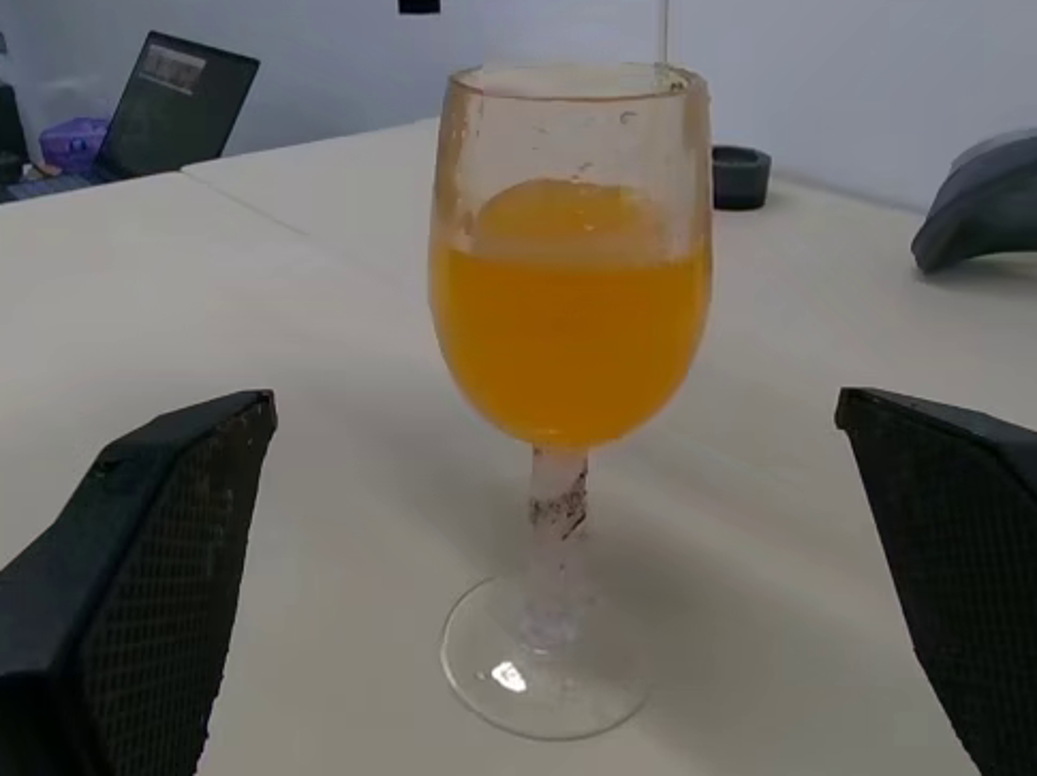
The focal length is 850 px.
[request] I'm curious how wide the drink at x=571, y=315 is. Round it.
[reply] approx. 7 cm
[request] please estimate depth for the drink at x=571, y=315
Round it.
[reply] approx. 19 cm
